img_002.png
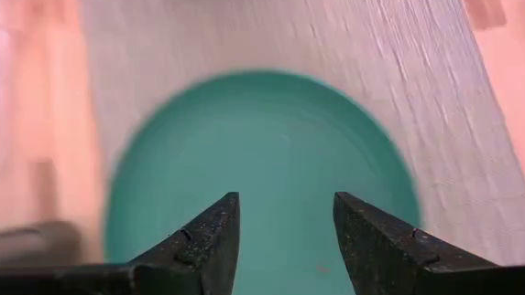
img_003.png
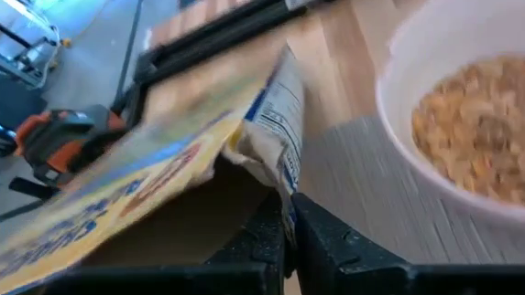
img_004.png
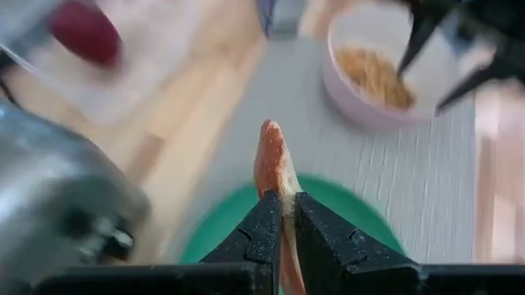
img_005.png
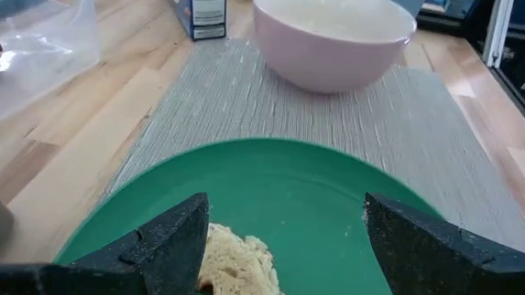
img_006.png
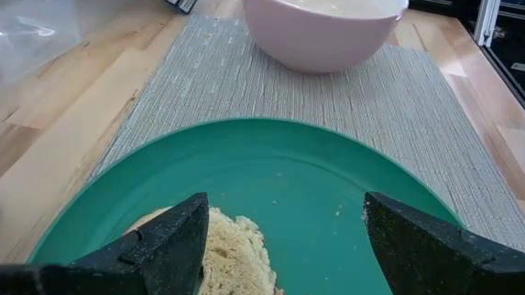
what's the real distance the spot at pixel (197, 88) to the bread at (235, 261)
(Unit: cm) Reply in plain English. Taking depth into account, the spot at pixel (197, 88) and the bread at (235, 261) are 20.3 cm apart.
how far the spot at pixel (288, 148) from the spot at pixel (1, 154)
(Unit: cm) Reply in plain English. As the crow flies, the spot at pixel (288, 148) to the spot at pixel (1, 154) is 22.2 cm.
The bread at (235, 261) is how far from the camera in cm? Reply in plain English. The distance between the lens and the bread at (235, 261) is 16.1 cm.
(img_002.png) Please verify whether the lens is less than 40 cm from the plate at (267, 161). Yes.
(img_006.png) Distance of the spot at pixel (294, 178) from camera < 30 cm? Yes.
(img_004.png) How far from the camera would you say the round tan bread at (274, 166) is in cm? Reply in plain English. Relative to the camera, the round tan bread at (274, 166) sits at a depth of 11.4 cm.
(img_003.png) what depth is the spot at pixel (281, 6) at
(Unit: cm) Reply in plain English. The estimated depth of the spot at pixel (281, 6) from the camera is 42.9 cm.
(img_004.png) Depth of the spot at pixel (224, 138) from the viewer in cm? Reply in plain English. The spot at pixel (224, 138) lies at roughly 38.7 cm from the camera.
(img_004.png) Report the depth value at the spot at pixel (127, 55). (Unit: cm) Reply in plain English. From where the picture was taken, the spot at pixel (127, 55) is about 41.2 cm away.
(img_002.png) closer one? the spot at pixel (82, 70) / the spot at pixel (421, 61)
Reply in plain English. Of the spot at pixel (82, 70) and the spot at pixel (421, 61), the one in front from the camera's view is the spot at pixel (421, 61).
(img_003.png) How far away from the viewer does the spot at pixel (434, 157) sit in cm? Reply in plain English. The camera is separated from the spot at pixel (434, 157) by 21.9 cm.
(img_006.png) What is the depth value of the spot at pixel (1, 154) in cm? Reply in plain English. The distance between the lens and the spot at pixel (1, 154) is 22.4 cm.
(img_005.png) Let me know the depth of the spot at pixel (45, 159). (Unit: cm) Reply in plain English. Looking through the camera, the spot at pixel (45, 159) is about 24.4 cm away.
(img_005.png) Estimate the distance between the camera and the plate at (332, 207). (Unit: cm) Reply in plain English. In camera coordinates, the plate at (332, 207) has a depth of 23.3 cm.
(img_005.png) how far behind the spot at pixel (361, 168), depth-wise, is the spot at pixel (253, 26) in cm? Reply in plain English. Behind the spot at pixel (361, 168), at a greater camera distance, sits the spot at pixel (253, 26), by 25.4 cm.
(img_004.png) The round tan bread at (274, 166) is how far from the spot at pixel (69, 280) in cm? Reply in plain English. Taking depth into account, the spot at pixel (69, 280) and the round tan bread at (274, 166) are 8.5 cm apart.
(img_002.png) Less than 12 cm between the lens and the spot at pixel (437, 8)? No.
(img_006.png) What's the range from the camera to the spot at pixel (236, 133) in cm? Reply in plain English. Along the camera's viewing axis, the spot at pixel (236, 133) is 23.1 cm out.
